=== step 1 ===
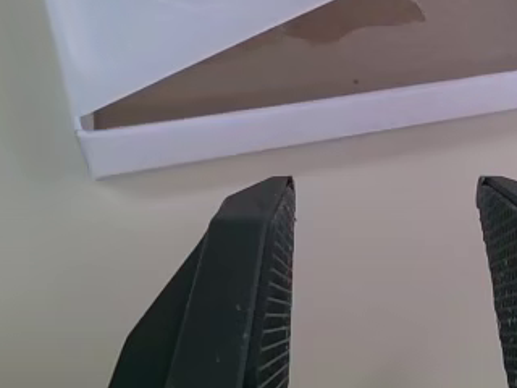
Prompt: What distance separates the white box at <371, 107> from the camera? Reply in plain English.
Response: About 6.6 inches from the camera.

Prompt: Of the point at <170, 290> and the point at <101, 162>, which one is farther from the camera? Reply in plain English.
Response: Probably the point at <101, 162>.

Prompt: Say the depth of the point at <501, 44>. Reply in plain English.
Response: About 7.9 inches from the camera.

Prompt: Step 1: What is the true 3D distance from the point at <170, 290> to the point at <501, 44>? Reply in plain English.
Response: About 6.6 inches apart.

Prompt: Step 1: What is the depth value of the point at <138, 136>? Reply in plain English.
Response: Roughly 6.2 inches.

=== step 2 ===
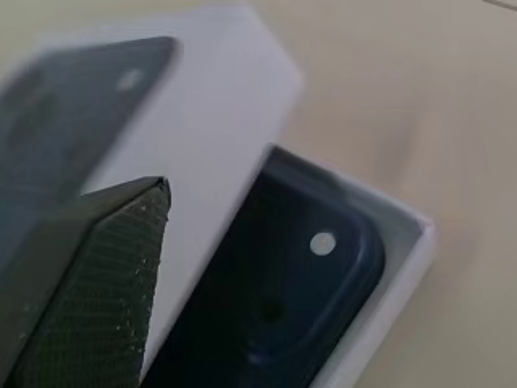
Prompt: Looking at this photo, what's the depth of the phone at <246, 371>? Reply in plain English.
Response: Approximately 6.2 inches.

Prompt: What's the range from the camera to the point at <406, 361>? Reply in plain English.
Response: About 6.0 inches from the camera.

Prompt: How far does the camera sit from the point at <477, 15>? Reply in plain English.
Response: Around 8.3 inches.

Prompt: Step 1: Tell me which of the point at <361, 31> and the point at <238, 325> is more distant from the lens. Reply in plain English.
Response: The more distant is the point at <361, 31>.

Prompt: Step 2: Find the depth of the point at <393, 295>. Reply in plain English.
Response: Approximately 6.4 inches.

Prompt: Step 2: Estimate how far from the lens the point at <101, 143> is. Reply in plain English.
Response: Approximately 6.1 inches.

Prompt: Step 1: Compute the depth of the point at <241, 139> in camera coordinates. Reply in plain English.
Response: Close to 6.6 inches.

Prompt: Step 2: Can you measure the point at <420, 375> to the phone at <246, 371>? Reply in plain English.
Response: They're about 1.6 inches apart.

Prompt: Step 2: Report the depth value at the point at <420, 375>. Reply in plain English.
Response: The depth is 5.9 inches.

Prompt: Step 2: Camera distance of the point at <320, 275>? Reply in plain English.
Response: The depth is 6.5 inches.

